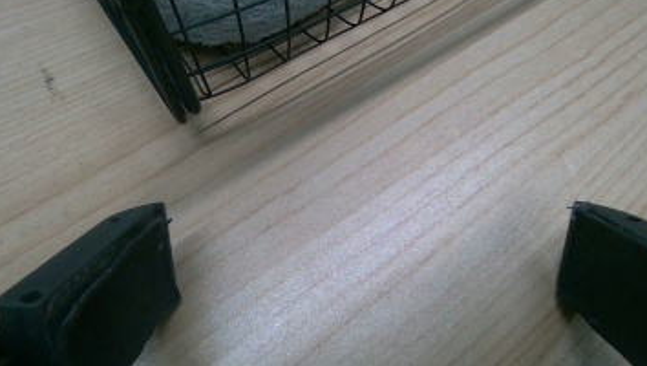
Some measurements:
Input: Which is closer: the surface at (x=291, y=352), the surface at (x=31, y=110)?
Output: The surface at (x=291, y=352)
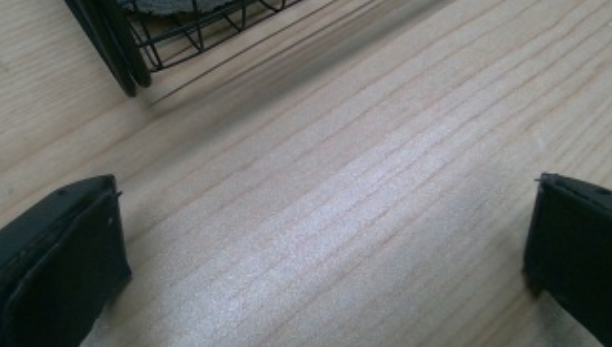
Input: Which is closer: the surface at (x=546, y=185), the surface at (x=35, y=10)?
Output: The surface at (x=546, y=185)
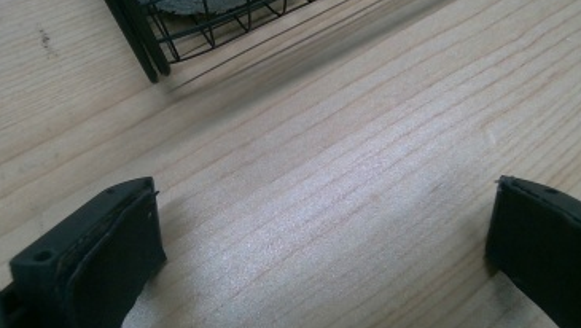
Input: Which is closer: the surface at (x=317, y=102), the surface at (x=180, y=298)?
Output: The surface at (x=180, y=298)
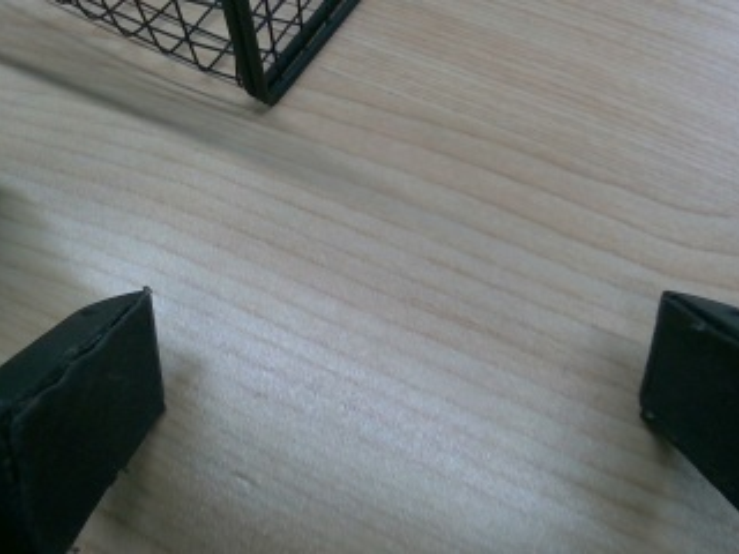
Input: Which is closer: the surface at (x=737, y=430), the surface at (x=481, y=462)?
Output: The surface at (x=737, y=430)
